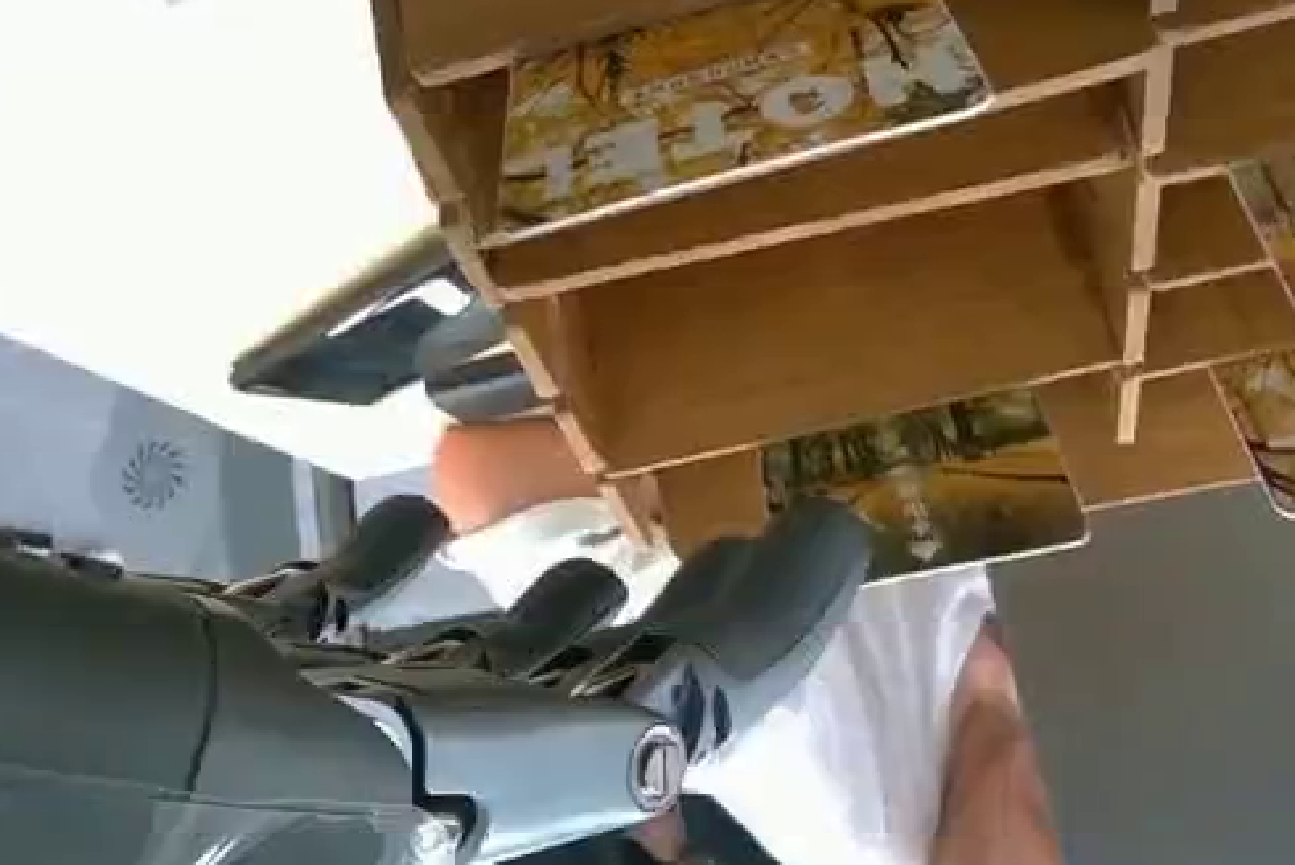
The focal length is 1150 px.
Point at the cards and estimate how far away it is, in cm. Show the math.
Location: (741, 85)
Opposite edges: (504, 146), (957, 28)
Span in pixels = sqrt((957 - 504)**2 + (146 - 28)**2) = 468 px
Real span ~ 5.5 cm
Depth = focal length * real span / span in pixels = 1150 * 5.5 / 468 = 13.5 cm
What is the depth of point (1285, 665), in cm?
35.6
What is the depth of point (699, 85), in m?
0.137
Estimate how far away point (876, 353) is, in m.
0.229
